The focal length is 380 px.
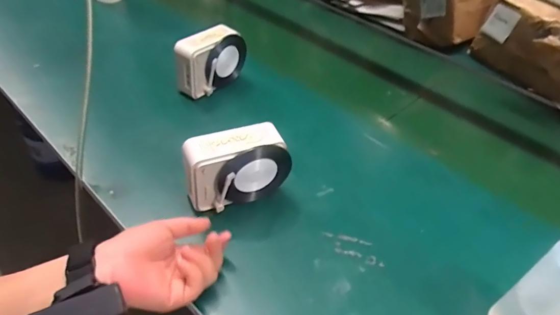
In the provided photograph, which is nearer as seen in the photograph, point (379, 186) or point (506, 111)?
point (379, 186)

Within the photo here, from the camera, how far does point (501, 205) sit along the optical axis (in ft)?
1.81

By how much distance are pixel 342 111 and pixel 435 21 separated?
0.43m

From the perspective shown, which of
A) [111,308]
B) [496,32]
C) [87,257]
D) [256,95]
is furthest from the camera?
[496,32]

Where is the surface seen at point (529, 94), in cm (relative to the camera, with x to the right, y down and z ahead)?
(56.3, -14.3, 85.0)

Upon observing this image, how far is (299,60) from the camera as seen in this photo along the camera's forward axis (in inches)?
50.07

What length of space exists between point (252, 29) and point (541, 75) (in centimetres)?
83.5

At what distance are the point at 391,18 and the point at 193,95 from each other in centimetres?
64.1

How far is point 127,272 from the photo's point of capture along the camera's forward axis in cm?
34.9

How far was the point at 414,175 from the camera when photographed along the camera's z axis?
583mm

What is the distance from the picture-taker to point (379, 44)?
1.31 metres

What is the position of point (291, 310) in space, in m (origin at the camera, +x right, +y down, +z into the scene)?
(0.013, 0.171, 0.422)

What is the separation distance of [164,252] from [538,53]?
0.83m

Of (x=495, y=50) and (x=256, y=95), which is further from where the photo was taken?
(x=495, y=50)

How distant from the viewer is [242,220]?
500 mm

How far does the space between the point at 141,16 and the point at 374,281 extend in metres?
0.80

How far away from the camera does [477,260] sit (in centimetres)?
49.4

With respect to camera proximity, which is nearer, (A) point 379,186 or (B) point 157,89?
(A) point 379,186

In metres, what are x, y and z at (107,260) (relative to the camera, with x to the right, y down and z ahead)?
(-0.161, 0.096, 0.353)

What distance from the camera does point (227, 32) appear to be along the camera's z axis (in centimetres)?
65.6

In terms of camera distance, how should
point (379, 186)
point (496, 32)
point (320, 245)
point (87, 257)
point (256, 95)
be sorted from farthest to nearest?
point (496, 32) → point (256, 95) → point (379, 186) → point (320, 245) → point (87, 257)

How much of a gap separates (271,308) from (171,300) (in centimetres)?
11.4

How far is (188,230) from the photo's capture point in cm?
43.4
